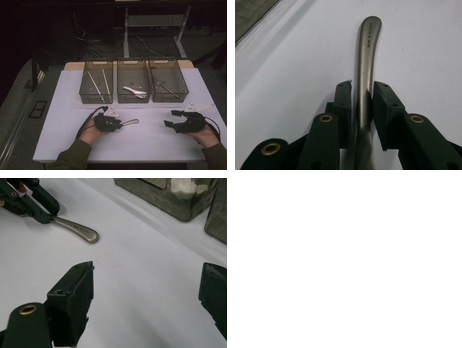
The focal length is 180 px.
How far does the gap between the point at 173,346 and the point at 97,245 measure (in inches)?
5.28

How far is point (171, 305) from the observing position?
0.155 meters

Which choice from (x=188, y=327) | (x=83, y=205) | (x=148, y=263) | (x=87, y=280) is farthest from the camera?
(x=83, y=205)

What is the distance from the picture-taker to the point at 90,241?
0.219 meters

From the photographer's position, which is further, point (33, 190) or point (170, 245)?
point (33, 190)

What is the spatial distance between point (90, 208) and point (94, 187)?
55mm

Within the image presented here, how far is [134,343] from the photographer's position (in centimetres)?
14.4

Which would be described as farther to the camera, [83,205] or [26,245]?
[83,205]

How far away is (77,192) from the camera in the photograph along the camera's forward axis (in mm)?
295

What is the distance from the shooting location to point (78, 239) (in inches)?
9.00

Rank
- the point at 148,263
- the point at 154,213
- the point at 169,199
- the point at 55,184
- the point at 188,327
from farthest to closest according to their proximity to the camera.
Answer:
the point at 55,184
the point at 154,213
the point at 169,199
the point at 148,263
the point at 188,327

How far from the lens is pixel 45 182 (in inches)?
13.15

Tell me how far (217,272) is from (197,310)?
8.1cm

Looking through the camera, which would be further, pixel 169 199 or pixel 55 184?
pixel 55 184

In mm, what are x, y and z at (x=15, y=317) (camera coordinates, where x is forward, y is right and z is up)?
(66, -35, -19)

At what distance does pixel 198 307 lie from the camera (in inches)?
5.90

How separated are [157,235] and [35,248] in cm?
15.2

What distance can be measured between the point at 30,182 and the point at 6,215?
0.243ft

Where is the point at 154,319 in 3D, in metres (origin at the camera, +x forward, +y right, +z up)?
(0.151, 0.036, -0.048)

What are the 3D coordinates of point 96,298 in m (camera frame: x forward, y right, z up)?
(0.174, -0.016, -0.034)

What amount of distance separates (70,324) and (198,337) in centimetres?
11.1

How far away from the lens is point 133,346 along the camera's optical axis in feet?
0.466

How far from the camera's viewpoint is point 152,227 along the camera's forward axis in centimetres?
21.8
